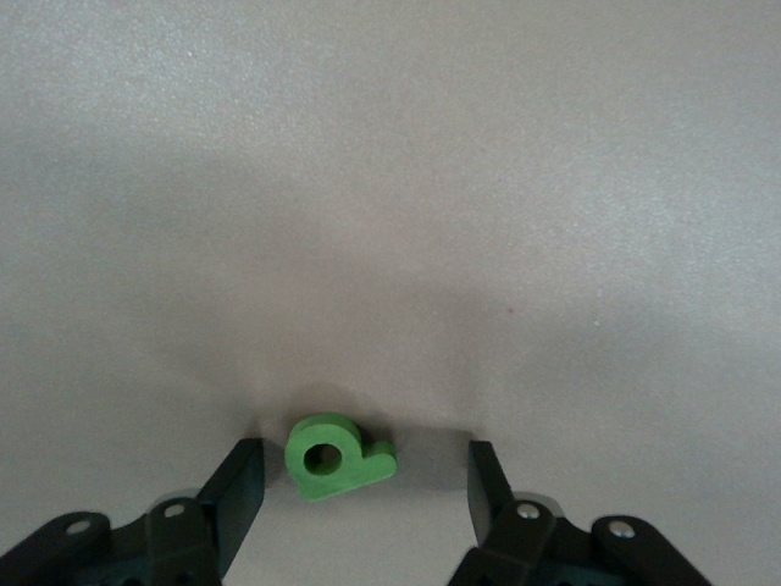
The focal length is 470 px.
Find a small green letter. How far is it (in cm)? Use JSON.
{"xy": [326, 458], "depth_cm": 15.0}
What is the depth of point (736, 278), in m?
0.15
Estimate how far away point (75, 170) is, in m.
0.13
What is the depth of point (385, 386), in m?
0.15
